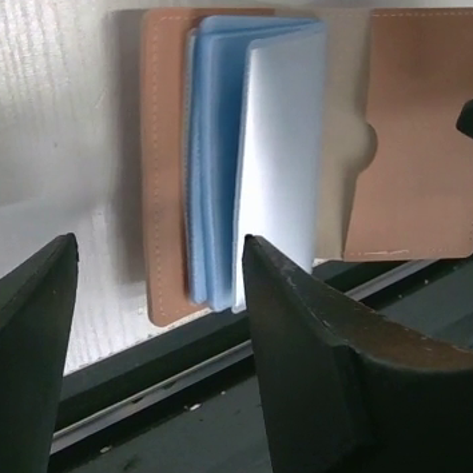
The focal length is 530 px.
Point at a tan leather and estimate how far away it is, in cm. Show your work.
Position in the image: (433, 58)
Endpoints: (414, 258), (443, 10)
Apparent size = sqrt((443 - 414)^2 + (258 - 10)^2) = 250 px
Actual size ≈ 9.9 cm
Distance from the camera = focal length * actual size / apparent size = 530 * 9.9 / 250 = 21.0 cm
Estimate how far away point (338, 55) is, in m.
0.191
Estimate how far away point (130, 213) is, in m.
0.182
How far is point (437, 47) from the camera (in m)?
0.191
